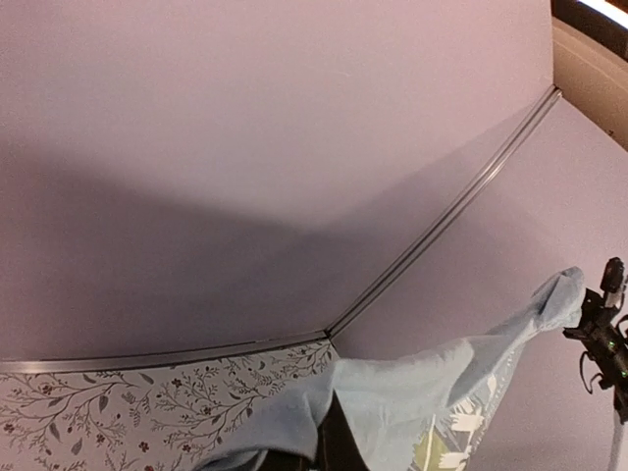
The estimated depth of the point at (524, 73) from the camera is 52.6cm.
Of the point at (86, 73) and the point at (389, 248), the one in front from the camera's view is the point at (86, 73).
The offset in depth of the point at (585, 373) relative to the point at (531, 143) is -15.3cm.
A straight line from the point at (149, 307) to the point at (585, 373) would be 90.1cm long.
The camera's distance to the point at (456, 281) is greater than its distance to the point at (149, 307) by 33.2cm.
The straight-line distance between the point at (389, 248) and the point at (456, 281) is 20.4cm.
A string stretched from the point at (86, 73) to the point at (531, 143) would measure 88.2cm.
